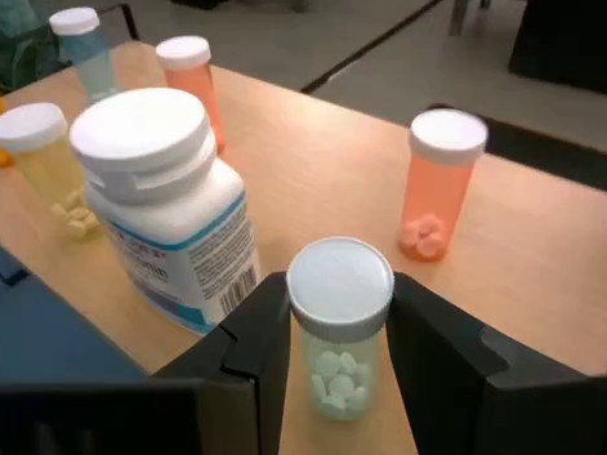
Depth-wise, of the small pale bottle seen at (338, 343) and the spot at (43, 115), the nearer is the small pale bottle seen at (338, 343).
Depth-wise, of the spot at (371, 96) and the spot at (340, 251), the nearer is the spot at (340, 251).
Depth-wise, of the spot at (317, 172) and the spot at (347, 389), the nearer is the spot at (347, 389).
